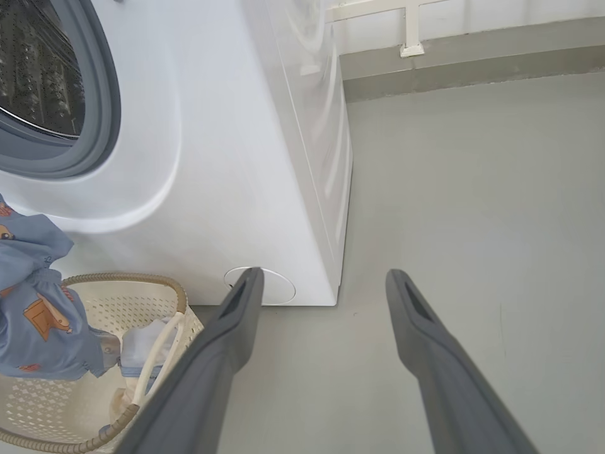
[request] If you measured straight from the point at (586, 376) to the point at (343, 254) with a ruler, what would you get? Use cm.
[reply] Looks like 37.0 cm.
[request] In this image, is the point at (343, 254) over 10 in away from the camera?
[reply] yes
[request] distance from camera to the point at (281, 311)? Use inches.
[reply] Roughly 20.5 in from the viewpoint.
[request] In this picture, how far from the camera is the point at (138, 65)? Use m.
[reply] It's about 0.262 m away.
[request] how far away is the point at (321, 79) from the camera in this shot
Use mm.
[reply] 403 mm.
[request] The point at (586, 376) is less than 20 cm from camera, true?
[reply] no
